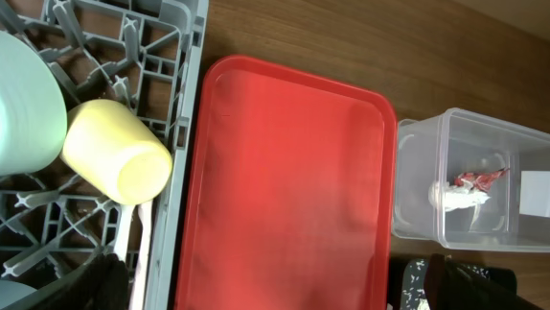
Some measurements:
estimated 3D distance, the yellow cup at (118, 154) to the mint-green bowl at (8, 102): 0.077 m.
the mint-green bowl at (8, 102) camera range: 0.212 m.
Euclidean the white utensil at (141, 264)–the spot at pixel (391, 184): 0.352 m.
